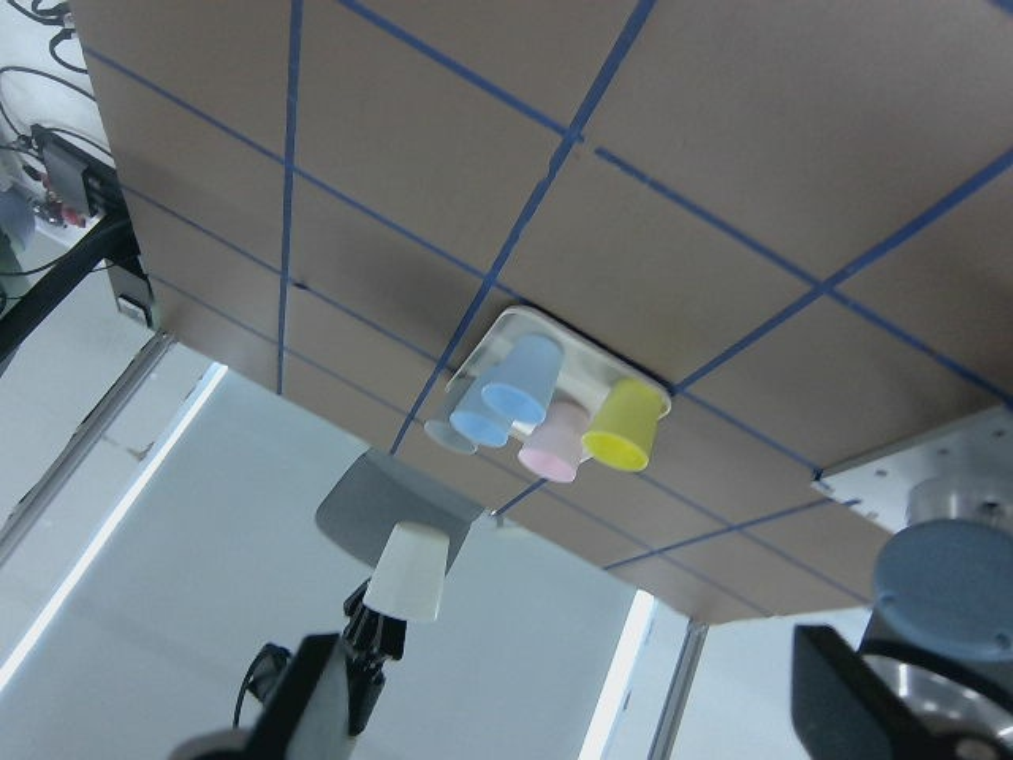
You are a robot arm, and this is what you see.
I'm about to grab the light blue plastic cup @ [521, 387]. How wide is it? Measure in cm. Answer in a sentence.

I'd estimate 6.8 centimeters.

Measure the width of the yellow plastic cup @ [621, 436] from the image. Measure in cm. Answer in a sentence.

My estimate is 6.5 centimeters.

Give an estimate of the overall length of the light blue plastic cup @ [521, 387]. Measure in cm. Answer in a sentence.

That's around 10.1 centimeters.

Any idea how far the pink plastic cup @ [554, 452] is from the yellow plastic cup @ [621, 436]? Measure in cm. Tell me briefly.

~14.1 centimeters

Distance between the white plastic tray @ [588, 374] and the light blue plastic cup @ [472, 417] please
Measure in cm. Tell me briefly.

Estimated: 15.1 centimeters.

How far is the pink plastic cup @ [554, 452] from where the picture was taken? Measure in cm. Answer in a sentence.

It's 90.1 centimeters away.

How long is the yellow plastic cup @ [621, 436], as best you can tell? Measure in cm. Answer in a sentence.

It's 10.0 centimeters long.

